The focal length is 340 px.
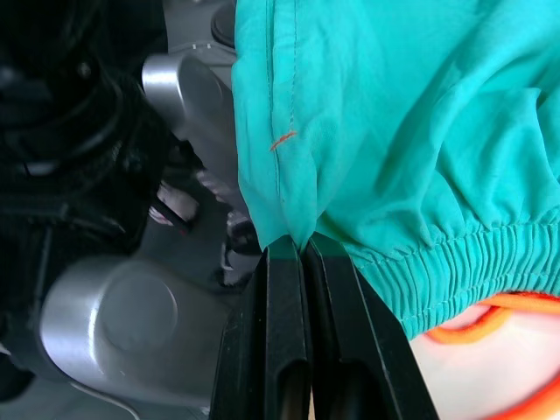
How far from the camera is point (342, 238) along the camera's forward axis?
0.114m

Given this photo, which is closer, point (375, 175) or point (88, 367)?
point (375, 175)

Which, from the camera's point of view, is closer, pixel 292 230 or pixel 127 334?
pixel 292 230

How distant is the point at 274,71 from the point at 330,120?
0.085 ft

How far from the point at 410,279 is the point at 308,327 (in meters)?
0.057

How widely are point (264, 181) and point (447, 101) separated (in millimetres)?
74

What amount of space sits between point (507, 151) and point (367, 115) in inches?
2.01

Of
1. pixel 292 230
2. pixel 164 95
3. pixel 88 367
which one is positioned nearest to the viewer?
pixel 292 230

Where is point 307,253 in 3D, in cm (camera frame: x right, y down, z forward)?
(0.7, 1.1, 8.2)

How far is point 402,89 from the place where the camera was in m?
0.135

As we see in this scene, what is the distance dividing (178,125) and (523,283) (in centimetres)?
35.0

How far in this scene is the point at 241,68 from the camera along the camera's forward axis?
120 mm

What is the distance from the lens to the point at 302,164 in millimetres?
95

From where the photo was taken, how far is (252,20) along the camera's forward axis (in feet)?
0.421

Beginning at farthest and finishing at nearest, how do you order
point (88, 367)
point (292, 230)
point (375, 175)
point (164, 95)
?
point (164, 95) > point (88, 367) > point (375, 175) > point (292, 230)

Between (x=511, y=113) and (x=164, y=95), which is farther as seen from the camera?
(x=164, y=95)

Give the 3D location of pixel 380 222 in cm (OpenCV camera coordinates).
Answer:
(3.3, 0.5, 11.2)

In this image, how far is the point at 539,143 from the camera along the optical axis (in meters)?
0.121

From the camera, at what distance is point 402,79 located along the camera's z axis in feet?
0.447

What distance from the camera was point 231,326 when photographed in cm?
6.6

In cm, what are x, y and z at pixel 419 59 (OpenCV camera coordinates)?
(5.7, -6.1, 13.8)

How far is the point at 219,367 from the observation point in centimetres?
6.2

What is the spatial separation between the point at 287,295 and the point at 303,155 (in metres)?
0.044
